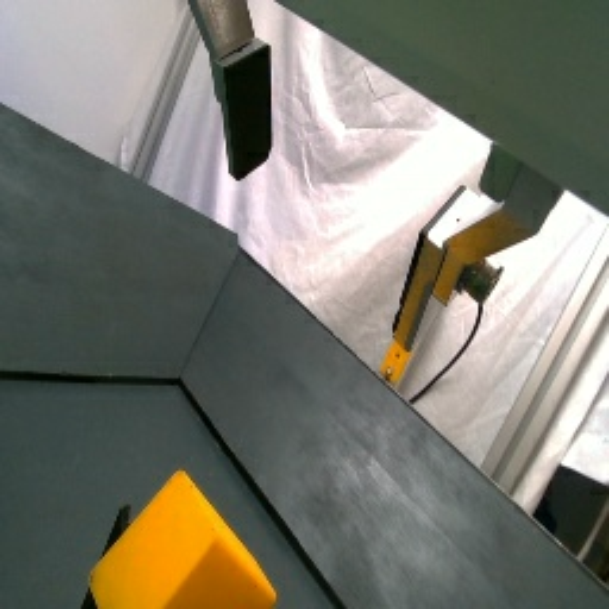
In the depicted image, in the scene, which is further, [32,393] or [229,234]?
[229,234]

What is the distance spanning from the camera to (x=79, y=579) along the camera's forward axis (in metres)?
0.26

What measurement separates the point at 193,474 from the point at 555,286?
505 mm

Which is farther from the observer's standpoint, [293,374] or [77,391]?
[293,374]

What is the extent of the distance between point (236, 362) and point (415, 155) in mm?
406

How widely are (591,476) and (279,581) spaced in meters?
0.37

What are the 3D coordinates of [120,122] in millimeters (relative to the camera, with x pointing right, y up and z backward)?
(-454, 354, -946)

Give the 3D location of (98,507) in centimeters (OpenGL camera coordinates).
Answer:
(-16.5, -12.5, -30.7)

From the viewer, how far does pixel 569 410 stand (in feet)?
1.50

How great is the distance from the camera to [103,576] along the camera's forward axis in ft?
0.51

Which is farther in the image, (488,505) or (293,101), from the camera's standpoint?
(293,101)

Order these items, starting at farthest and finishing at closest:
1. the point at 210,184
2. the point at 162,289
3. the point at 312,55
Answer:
the point at 210,184, the point at 312,55, the point at 162,289

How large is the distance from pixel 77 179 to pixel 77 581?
0.33 metres

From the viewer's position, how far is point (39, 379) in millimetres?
375

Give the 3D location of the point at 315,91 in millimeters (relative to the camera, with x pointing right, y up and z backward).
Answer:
(37, 337, -773)

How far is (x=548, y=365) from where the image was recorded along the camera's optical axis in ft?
1.57

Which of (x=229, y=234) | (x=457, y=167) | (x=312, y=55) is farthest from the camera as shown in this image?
(x=312, y=55)

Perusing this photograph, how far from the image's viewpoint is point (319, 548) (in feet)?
1.31

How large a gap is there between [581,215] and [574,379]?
17.4 centimetres

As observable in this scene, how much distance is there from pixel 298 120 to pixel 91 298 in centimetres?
51.9

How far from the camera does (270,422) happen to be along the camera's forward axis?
0.48 meters

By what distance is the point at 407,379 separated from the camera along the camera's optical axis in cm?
60.0

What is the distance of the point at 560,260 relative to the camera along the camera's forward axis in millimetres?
509
